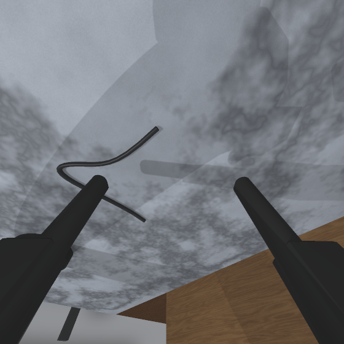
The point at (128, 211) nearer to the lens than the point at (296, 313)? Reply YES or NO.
YES
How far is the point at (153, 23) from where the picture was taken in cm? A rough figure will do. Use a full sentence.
By my estimate, the point at (153, 23) is 9 cm from the camera.
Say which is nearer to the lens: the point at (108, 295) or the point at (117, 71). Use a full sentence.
Between the point at (108, 295) and the point at (117, 71), the one more in the foreground is the point at (117, 71).
